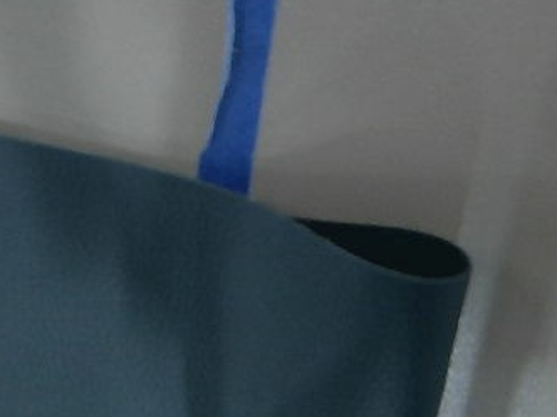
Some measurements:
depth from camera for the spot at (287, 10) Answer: 13.4 centimetres.
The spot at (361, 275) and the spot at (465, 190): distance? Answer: 2.6 centimetres.
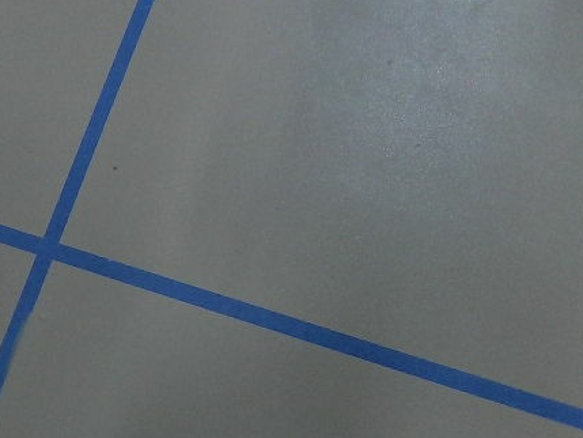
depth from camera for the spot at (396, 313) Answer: 34.9 centimetres.
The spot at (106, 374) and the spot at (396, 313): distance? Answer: 16.4 centimetres.
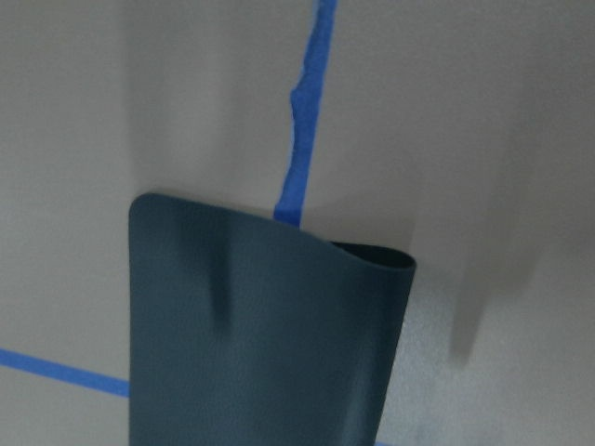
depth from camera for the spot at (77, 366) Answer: 20.8 centimetres.
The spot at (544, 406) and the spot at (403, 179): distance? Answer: 11.3 centimetres.
